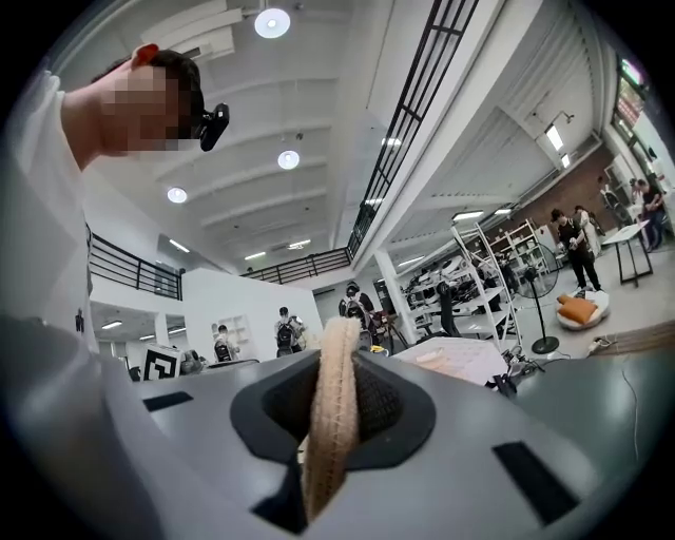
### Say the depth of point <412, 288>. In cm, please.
about 285.2 cm

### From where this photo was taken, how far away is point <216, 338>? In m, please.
about 3.253 m

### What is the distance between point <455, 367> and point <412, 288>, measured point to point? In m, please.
about 2.341 m

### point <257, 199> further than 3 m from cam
yes

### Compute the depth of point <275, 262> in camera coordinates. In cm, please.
about 888.1 cm

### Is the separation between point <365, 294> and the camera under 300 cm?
yes

